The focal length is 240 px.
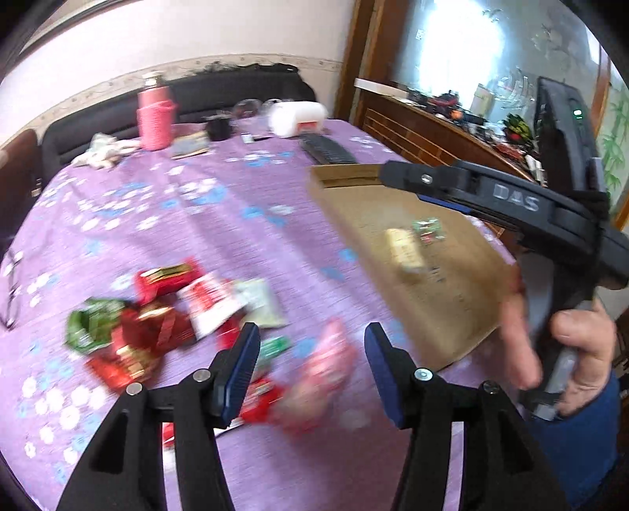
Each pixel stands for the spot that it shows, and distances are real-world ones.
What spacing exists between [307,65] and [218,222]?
1.745 metres

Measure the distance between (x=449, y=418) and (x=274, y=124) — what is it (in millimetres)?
581

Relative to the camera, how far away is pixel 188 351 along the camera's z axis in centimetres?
17.3

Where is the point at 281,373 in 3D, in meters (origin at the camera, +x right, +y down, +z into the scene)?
(-0.024, 0.085, 0.176)

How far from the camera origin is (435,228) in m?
0.306

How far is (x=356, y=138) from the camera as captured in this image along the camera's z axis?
548mm

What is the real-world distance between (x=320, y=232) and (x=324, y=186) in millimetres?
106

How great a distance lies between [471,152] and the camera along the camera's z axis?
0.733m

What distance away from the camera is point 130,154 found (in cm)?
39.3

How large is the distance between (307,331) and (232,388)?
137 mm

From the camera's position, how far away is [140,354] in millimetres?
139

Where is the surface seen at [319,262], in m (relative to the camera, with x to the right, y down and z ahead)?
(0.007, -0.002, 0.251)

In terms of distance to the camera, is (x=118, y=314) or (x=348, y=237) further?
(x=348, y=237)

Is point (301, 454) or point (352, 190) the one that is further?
point (352, 190)

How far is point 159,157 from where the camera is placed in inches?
15.32

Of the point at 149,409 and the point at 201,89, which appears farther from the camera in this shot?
the point at 201,89

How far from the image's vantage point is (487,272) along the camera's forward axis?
0.962ft

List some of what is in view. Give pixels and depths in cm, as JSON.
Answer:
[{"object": "yellow packet", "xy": [405, 248], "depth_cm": 27.5}, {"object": "pink flask", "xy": [155, 114], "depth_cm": 35.8}, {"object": "green packet", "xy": [429, 230], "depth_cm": 30.2}, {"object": "shallow cardboard box", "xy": [464, 299], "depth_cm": 25.0}, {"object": "wooden cabinet", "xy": [433, 134], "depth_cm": 86.0}, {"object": "white container", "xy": [299, 116], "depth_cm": 45.2}]
